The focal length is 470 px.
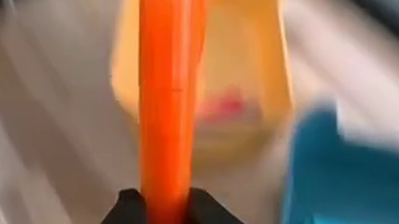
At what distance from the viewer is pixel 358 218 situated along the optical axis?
375 millimetres

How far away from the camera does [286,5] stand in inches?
20.56

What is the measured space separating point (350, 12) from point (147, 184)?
47.3 cm

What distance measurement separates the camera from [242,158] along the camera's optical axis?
0.39 metres

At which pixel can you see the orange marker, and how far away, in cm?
[168,72], 9.3 cm

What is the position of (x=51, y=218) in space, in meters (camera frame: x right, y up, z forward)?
(-0.116, -0.084, 0.348)

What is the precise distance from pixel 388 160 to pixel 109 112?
22.6 centimetres

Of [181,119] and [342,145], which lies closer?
[181,119]

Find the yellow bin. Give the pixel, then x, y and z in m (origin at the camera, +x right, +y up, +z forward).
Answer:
(231, 42), at (0.029, 0.069, 0.476)

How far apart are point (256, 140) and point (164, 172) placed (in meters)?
0.26

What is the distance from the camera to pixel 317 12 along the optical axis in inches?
20.48

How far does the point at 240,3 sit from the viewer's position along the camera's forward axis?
18.96 inches

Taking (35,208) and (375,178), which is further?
(375,178)

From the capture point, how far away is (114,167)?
1.253 feet

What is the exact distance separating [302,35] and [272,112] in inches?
4.92

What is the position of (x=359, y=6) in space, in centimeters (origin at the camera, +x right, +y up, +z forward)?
(16.3, 11.0, 52.4)

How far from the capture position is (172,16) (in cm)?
9.2

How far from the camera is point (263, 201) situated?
0.38 metres

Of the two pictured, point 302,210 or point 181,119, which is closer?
point 181,119
